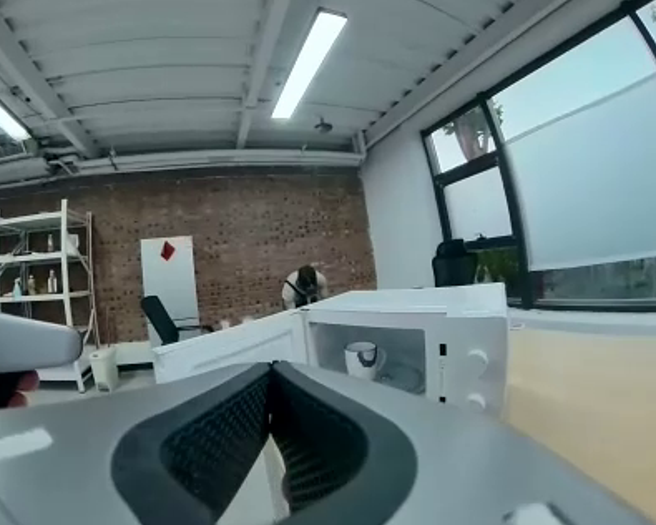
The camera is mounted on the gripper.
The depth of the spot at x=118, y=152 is 236.2 cm.
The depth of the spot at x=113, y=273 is 229.4 cm.
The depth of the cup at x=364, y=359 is 58.4 cm.
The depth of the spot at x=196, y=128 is 243.7 cm.
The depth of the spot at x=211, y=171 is 286.9 cm.
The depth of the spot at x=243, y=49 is 153.2 cm.
